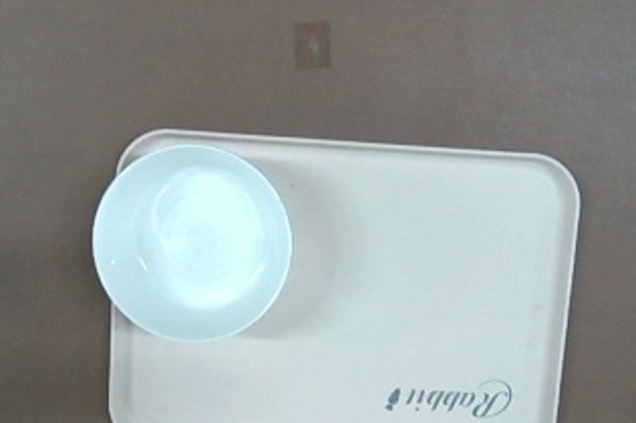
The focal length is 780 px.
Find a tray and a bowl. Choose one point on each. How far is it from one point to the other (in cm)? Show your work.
Tray: at (407, 349), depth: about 53.5 cm
Bowl: at (192, 238), depth: about 50.6 cm
Difference in the image plane: about 16.1 cm
Depth difference = 53.5 - 50.6 = 2.9 cm
Straight-line distance = sqrt(difference in the image plane^2 + depth difference^2) = sqrt(16.1^2 + 2.9^2) = 16.4 cm
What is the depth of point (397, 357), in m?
0.535
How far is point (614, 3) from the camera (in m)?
0.508
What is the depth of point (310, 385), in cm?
53.7
